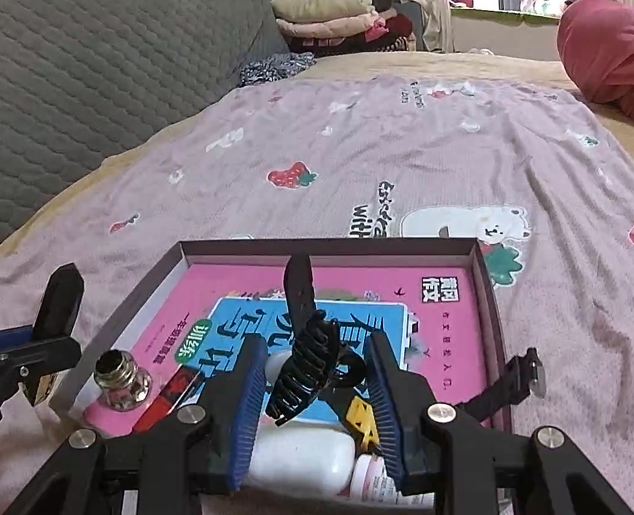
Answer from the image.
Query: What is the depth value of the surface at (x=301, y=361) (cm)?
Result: approximately 11.0 centimeters
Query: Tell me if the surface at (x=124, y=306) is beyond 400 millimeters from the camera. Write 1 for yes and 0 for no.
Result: 0
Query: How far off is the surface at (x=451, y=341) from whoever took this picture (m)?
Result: approximately 0.252 meters
